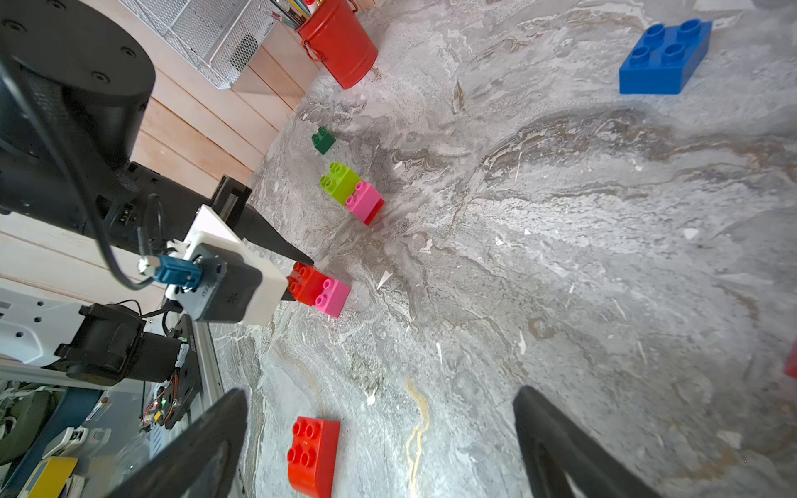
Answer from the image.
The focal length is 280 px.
- In a top-to-bottom list of what's in the photo, would the blue brick seen at (671, 49) be placed ahead of the pink brick seen at (336, 291)?
= yes
- To separate the small lego assembly seen at (314, 448) from the blue brick seen at (671, 49) by inserting the gripper between them, on which side of the small lego assembly seen at (314, 448) does it enter in the image, right or left?
= right
- If the gripper must move toward the pink brick seen at (336, 291), should it shift right or left in this view?
= left
- In the camera image, which side of the pink brick seen at (336, 291), right or left, is the one nearer the gripper?
= right
- Counting the blue brick seen at (671, 49) and the lime green brick seen at (338, 184), how many lie further right in the image than the lime green brick seen at (338, 184): one or none?
= one
- Would you disagree or agree that, from the camera's view, the small lego assembly seen at (314, 448) is not on the gripper's left?
= disagree
